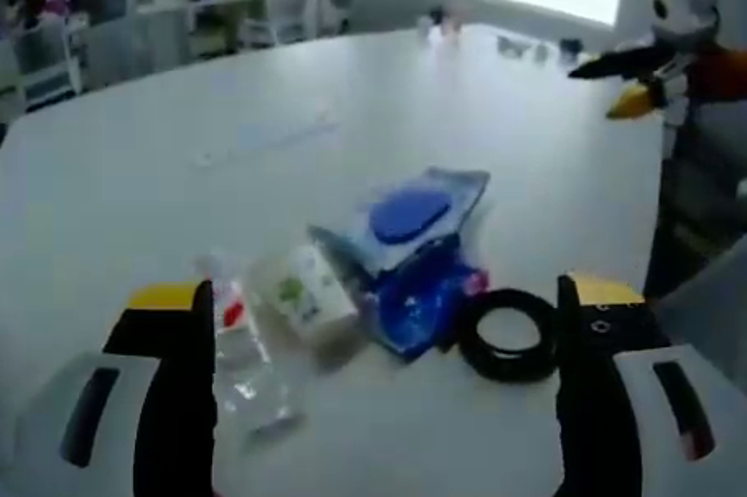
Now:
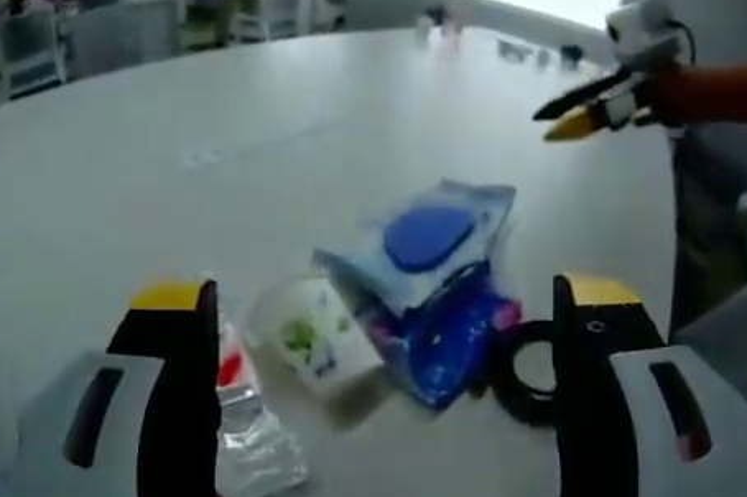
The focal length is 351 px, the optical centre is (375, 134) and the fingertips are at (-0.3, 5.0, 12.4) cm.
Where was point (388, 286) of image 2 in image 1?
[368, 254]
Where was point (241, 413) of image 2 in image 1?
[241, 359]
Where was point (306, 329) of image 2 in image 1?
[296, 284]
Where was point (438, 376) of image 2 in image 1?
[409, 330]
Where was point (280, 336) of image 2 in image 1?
[275, 291]
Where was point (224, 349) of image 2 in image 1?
[226, 303]
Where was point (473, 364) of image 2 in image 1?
[441, 323]
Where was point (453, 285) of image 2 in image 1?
[424, 253]
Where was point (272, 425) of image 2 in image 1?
[267, 367]
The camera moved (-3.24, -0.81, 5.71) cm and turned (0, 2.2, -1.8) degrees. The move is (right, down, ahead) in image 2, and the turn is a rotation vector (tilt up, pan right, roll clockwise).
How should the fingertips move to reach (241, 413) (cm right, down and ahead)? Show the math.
Same point in image 1: (241, 359)
Lens distortion: too large to triangulate
Estimated depth ≈ 14.3 cm
Right of the camera ≈ -7.8 cm
Down from the camera ≈ 16.1 cm
From the fingertips = (right, down, depth) − fingertips = (-7.8, 16.1, 14.3) − (-0.3, 5.0, 12.4) = (-7.5, 11.1, 1.9) cm
Is that point where the fingertips would close? no
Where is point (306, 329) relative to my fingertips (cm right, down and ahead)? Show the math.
Same point in image 1: (296, 284)
Lens distortion: too large to triangulate
Estimated depth ≈ 19.5 cm
Right of the camera ≈ -4.3 cm
Down from the camera ≈ 12.4 cm
From the fingertips = (right, down, depth) − fingertips = (-4.3, 12.4, 19.5) − (-0.3, 5.0, 12.4) = (-4.0, 7.4, 7.1) cm
Is that point where the fingertips would close? no
